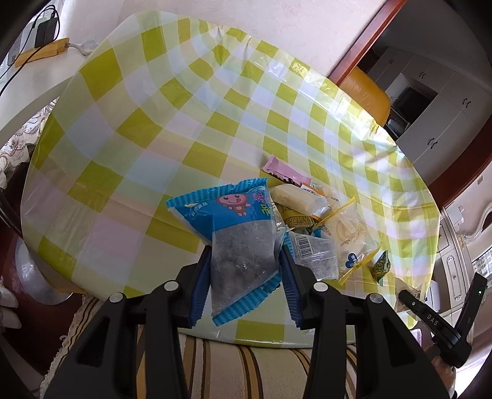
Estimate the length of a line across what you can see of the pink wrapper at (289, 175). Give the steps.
Physical span ~ 6.8 cm
Edge pixels: (267, 162), (302, 184)
Span in the image = sqrt((302 - 267)**2 + (184 - 162)**2) = 41 px
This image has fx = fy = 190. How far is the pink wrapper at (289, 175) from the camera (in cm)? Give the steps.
Distance = focal length * physical span / span in the image = 190 * 6.8 / 41 = 31.5 cm
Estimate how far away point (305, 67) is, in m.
0.44
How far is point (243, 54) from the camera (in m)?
0.40
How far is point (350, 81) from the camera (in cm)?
102.1
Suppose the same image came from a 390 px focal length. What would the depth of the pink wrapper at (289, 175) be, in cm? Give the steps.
Distance = focal length * physical span / span in the image = 390 * 6.8 / 41 = 64.7 cm
